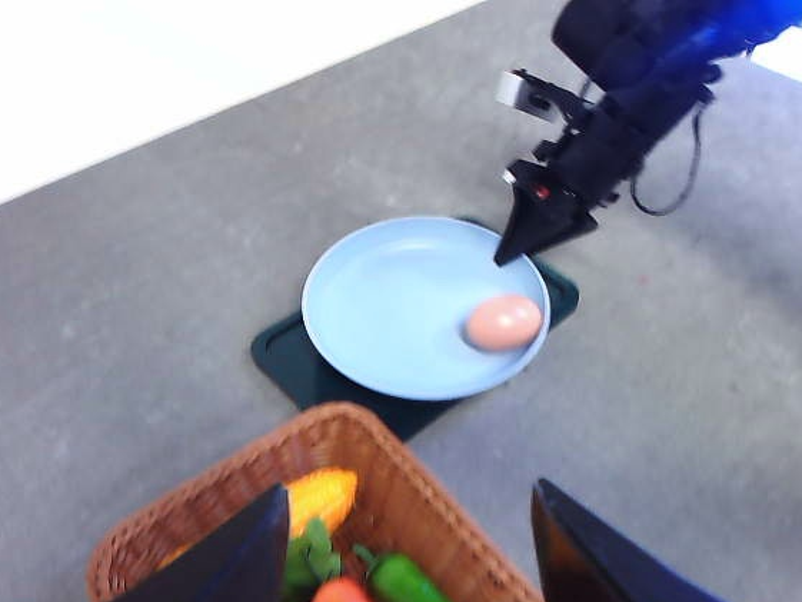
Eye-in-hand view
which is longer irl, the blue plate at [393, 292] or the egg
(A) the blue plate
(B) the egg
(A) the blue plate

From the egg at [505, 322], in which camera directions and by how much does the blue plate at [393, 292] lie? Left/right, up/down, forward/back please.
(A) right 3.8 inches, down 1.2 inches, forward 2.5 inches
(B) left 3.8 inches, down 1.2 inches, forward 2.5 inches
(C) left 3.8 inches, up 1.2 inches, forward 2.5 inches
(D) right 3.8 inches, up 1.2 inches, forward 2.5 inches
(C) left 3.8 inches, up 1.2 inches, forward 2.5 inches

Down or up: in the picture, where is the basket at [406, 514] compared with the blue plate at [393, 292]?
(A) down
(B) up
(A) down

